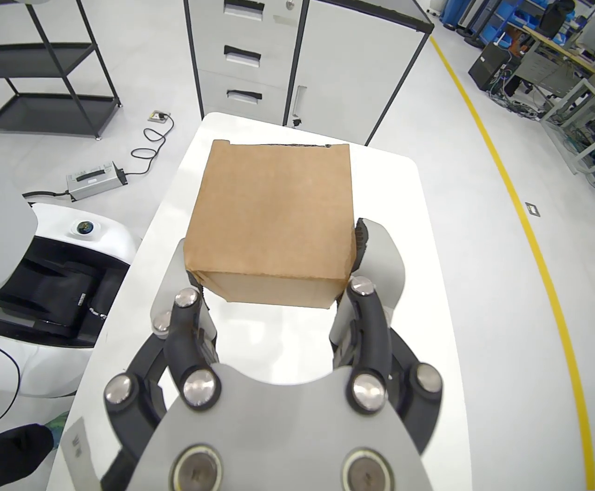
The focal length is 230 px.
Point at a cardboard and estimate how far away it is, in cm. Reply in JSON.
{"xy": [271, 234], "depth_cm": 10.4}
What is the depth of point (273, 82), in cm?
79.2
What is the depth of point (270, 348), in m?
0.350
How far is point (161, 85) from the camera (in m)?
1.723
